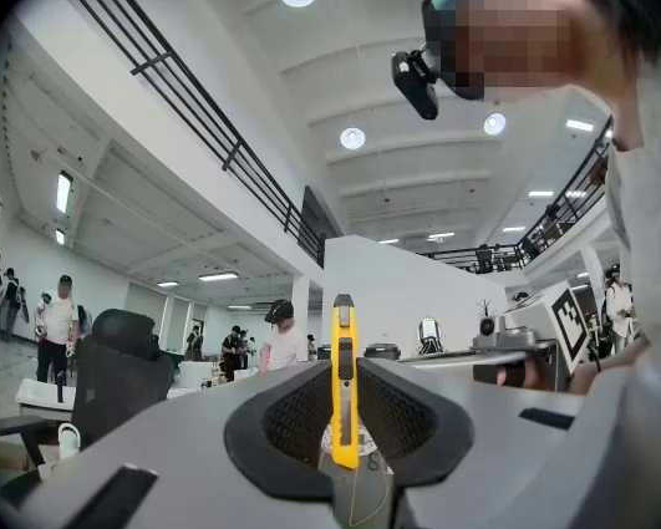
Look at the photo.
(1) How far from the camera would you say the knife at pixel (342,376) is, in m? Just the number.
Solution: 0.10
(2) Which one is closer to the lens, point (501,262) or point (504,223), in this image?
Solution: point (501,262)
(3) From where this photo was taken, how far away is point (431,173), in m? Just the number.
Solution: 4.68
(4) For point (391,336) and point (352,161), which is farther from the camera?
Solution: point (352,161)
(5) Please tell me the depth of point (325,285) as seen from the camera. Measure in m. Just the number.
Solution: 4.07
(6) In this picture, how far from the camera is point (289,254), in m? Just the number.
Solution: 3.08
